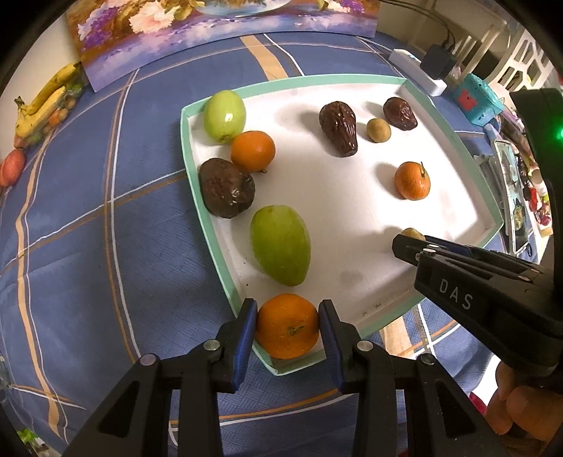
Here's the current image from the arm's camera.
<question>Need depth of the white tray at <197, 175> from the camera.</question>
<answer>5.9 inches</answer>
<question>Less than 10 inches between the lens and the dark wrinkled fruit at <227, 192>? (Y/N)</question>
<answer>Y</answer>
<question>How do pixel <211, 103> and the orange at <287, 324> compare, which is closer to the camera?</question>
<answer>The orange at <287, 324></answer>
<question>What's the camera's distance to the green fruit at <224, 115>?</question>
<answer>5.7 inches</answer>
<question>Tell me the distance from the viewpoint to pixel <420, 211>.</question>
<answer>6.8 inches</answer>
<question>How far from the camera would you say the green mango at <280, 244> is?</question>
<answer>4.9 inches</answer>
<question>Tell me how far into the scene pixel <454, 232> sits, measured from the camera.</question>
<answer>6.8 inches</answer>
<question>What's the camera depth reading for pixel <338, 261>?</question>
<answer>6.2 inches</answer>
